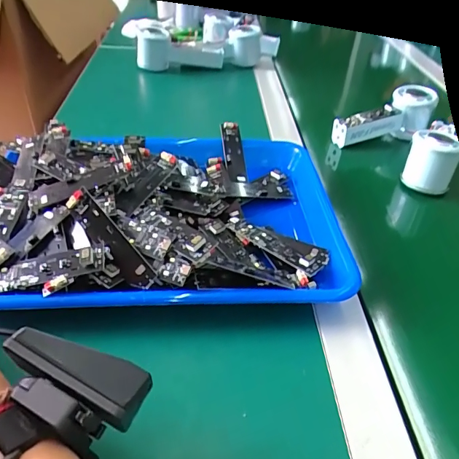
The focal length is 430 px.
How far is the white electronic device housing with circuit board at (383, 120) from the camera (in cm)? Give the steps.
Opposite edges: (333, 144), (437, 93)
Physical size ~ 15.9 cm
Size in the image = sqrt((437 - 333)**2 + (144 - 93)**2) = 116 px
Depth = focal length * physical size / size in the image = 430 * 15.9 / 116 = 58.9 cm
